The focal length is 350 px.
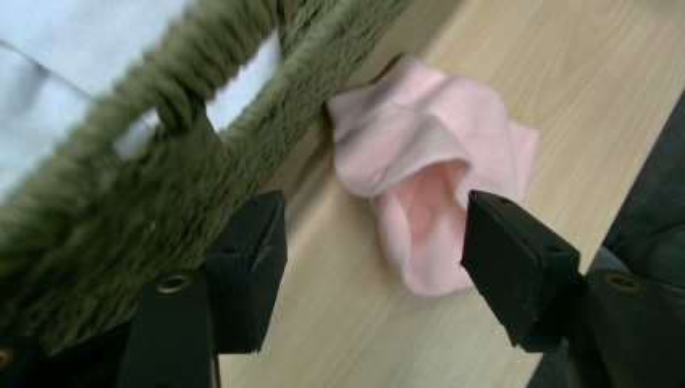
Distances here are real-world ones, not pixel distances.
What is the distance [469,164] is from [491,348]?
96 millimetres

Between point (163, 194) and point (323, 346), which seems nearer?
point (163, 194)

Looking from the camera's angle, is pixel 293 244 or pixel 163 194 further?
pixel 293 244

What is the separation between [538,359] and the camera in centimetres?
18.2

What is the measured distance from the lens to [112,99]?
0.05 metres

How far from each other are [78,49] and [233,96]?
0.202ft

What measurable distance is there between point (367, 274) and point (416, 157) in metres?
0.06

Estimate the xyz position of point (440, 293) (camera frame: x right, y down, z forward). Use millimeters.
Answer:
(49, 50, 175)

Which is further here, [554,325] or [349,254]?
[349,254]

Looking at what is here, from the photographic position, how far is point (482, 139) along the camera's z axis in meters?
0.17

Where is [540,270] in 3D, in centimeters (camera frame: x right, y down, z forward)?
(4.0, 1.5, 7.0)

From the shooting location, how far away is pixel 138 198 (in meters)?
0.07

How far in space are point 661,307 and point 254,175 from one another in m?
0.13

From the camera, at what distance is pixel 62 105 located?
0.451ft

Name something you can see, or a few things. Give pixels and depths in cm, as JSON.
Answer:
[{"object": "pink cloth", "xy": [440, 172], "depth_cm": 17.0}]

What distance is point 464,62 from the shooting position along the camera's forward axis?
20.3 cm

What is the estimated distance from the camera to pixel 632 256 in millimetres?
324

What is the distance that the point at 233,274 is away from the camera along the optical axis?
0.224ft
